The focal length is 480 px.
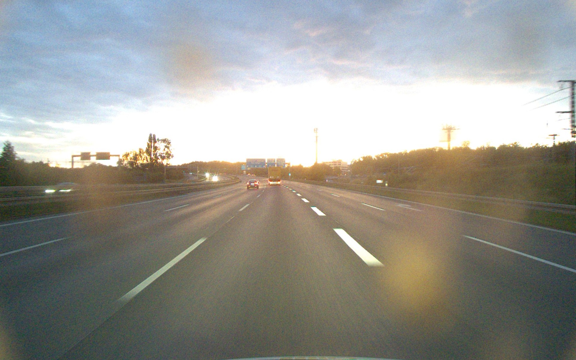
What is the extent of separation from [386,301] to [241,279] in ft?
7.95

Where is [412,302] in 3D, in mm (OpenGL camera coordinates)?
(1549, -1545, -6258)

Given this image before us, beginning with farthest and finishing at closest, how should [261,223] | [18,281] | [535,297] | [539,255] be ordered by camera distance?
[261,223] > [539,255] > [18,281] > [535,297]

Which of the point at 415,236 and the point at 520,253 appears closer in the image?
the point at 520,253

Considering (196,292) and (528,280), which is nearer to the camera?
(196,292)

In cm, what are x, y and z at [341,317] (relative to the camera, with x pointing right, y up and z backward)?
(56, -153, -556)

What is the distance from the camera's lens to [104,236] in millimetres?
13496

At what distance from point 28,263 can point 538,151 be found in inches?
1125

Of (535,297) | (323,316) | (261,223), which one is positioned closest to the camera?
(323,316)

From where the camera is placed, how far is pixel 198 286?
277 inches

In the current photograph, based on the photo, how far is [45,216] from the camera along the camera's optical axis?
2061 centimetres

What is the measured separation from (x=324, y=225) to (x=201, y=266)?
8.30 metres

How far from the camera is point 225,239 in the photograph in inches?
501

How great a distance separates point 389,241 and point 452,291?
5.67 meters

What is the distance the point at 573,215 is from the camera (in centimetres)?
1661

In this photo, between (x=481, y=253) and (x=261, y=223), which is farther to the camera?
(x=261, y=223)

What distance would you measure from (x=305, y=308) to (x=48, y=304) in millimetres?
3220

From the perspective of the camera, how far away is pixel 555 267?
342 inches

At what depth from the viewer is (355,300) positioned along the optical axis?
6.28 metres

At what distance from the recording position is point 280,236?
43.8 feet

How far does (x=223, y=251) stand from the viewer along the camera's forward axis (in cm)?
1048

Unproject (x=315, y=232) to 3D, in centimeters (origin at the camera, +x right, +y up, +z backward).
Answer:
(69, -157, -1453)

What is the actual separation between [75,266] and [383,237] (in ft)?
25.7
